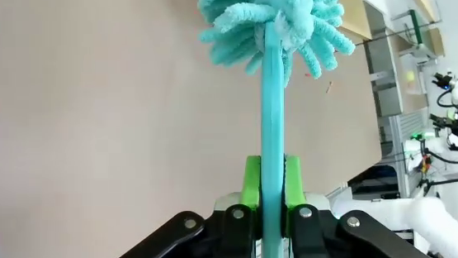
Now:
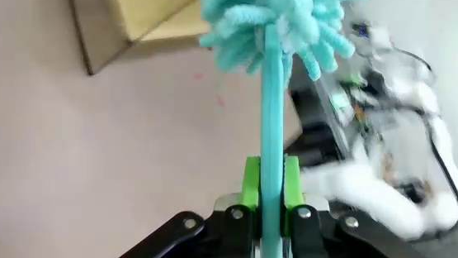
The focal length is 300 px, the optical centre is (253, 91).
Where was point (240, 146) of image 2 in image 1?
[332, 153]
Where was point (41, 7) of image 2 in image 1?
out of view
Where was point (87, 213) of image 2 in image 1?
[179, 167]
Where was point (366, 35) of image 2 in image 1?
[449, 88]
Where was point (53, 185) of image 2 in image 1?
[152, 124]
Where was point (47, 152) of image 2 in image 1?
[156, 88]
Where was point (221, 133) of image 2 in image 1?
[319, 133]
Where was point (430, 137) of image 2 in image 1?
out of view
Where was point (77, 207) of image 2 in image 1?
[171, 157]
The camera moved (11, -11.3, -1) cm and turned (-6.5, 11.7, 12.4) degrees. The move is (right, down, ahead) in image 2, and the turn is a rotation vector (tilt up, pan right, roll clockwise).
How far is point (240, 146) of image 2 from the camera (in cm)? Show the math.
Match in image 1: (332, 153)
Lens distortion: small
Without the rotation = (332, 153) rotated by (6.5, -11.7, -12.4) degrees = (276, 106)
Shift in y = 106 - 146 = -40 px
Pixels from centre = 106 - 91 = 15 px
Depth = (focal length * move down - pixels from centre * move ahead) / shift = (300 * (-11.3) - 15 * (-1)) / (-40) = (-3390 - (-15)) / (-40) = -3375 / (-40) = 84.4 cm
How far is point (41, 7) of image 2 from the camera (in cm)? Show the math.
Match in image 1: out of view, so can't triangulate
Depth by eye ~ 46.5 cm
